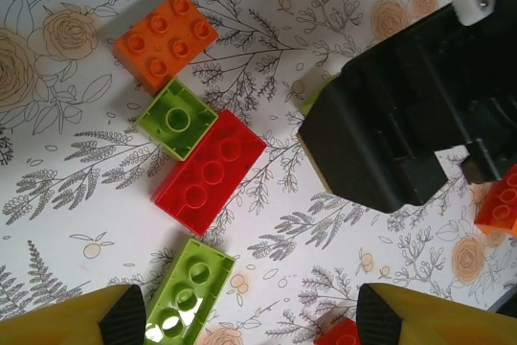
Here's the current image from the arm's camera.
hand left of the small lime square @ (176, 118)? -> Nope.
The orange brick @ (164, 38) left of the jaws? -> Yep.
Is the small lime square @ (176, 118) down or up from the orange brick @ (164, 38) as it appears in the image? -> Down.
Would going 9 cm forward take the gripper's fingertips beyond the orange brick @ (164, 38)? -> Nope.
